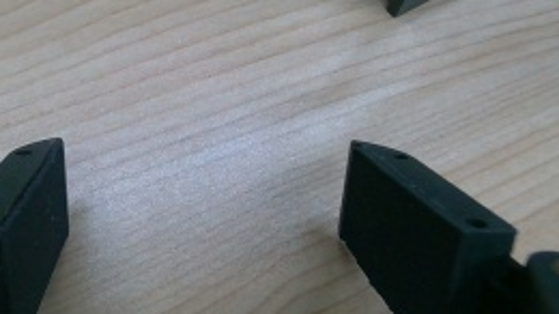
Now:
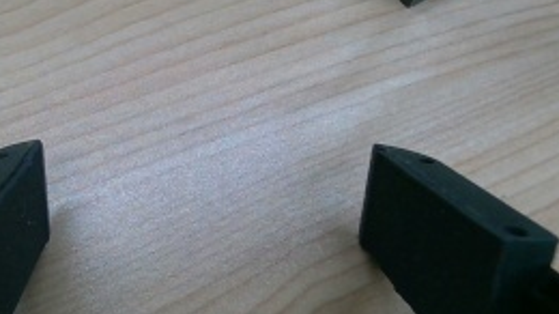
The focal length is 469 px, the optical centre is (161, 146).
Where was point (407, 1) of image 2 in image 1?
[394, 11]
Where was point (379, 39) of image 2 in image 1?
[366, 49]
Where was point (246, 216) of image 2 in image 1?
[232, 227]
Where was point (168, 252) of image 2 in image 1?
[155, 264]
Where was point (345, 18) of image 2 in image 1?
[332, 27]
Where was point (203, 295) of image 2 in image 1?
[189, 307]
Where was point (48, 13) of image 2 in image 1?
[36, 19]
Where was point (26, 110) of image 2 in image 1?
[14, 119]
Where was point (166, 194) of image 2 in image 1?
[154, 205]
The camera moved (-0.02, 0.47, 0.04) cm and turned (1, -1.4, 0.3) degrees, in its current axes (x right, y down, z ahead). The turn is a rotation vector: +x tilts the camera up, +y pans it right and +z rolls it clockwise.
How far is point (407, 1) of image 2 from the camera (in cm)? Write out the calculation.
In image 1: (394, 11)
Lens distortion: small
With the camera's turn undone = (394, 11) rotated by (-1, 1.4, -0.3) degrees = (407, 17)
Shift in y = 17 − 1 = 16 px
Pixels from centre = 17 − 146 = -129 px
Depth = (focal length × move down − pixels from centre × move ahead) / shift = (469 × 0.47 − (-129) × 0.04) / 16 = (220.43 − (-5.16)) / 16 = 225.59 / 16 = 14.1 cm
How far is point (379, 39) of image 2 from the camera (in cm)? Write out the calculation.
In image 1: (366, 49)
Lens distortion: small
With the camera's turn undone = (366, 49) rotated by (-1, 1.4, -0.3) degrees = (379, 55)
Shift in y = 55 − 39 = 16 px
Pixels from centre = 55 − 146 = -91 px
Depth = (focal length × move down − pixels from centre × move ahead) / shift = (469 × 0.47 − (-91) × 0.04) / 16 = (220.43 − (-3.64)) / 16 = 224.07 / 16 = 14.0 cm
